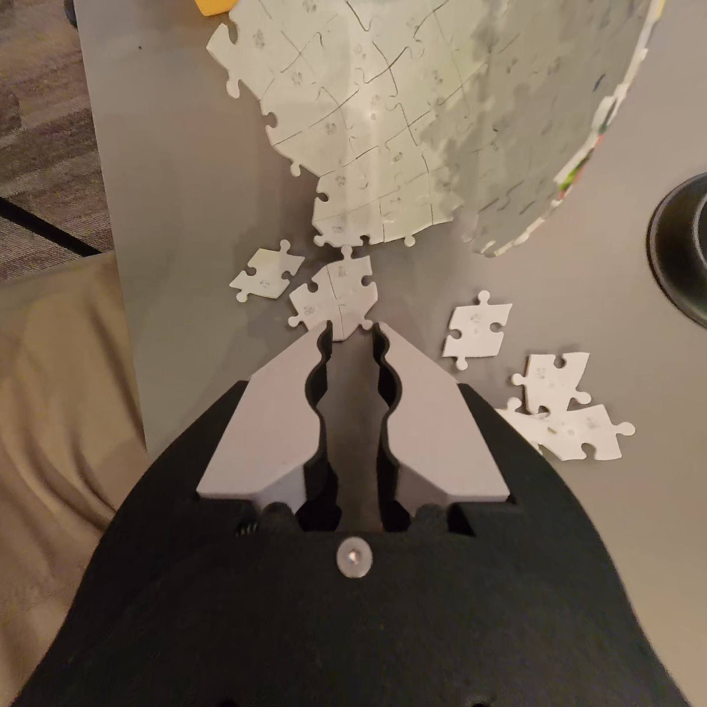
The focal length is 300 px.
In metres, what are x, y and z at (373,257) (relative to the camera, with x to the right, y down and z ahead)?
(0.011, -0.052, 0.162)

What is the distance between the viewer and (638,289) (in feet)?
0.48

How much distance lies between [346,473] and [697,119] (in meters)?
0.26

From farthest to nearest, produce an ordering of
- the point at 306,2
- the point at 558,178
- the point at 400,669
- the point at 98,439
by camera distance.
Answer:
the point at 98,439 → the point at 306,2 → the point at 558,178 → the point at 400,669

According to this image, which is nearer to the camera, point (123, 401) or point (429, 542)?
point (429, 542)

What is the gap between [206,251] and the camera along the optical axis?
6.72 inches

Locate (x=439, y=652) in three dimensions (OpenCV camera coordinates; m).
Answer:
(0.012, 0.040, 0.040)

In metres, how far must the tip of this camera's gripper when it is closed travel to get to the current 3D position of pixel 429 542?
0.11

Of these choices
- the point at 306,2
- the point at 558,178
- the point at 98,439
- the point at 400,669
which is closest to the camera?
the point at 400,669

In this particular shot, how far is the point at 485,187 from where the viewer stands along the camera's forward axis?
0.437 feet

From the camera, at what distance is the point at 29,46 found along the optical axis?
115.9 centimetres

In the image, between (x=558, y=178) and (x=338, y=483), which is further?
(x=338, y=483)

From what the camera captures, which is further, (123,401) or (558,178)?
(123,401)

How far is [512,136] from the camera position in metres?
0.12

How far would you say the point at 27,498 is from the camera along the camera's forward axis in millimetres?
156

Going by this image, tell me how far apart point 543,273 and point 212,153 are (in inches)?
8.00

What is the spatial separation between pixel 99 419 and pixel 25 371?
48 millimetres

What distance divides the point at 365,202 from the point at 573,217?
0.361ft

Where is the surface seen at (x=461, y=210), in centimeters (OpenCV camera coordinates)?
(5.3, -7.0, 14.6)

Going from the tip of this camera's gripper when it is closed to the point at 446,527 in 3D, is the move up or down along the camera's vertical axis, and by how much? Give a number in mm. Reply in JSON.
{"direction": "down", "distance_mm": 49}

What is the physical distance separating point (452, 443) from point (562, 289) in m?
0.12

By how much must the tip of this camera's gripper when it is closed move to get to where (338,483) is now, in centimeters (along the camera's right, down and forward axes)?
(-0.8, 7.8, -0.8)

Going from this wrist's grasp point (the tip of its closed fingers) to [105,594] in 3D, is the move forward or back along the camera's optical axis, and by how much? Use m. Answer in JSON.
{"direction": "back", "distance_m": 0.104}

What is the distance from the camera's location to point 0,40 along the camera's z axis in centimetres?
117.9

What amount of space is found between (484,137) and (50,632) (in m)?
0.31

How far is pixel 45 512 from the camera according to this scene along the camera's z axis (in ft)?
0.52

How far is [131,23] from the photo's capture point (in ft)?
0.67
